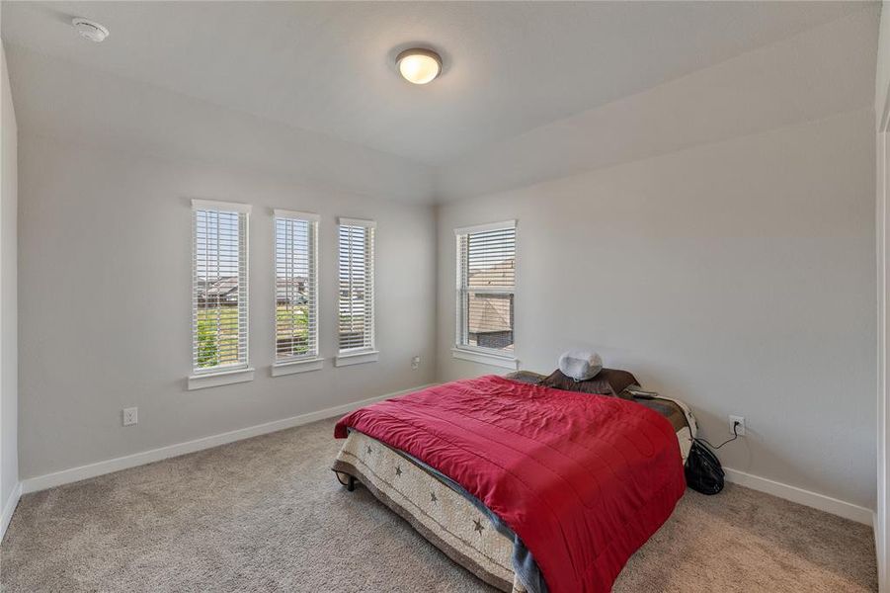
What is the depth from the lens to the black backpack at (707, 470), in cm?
262.7
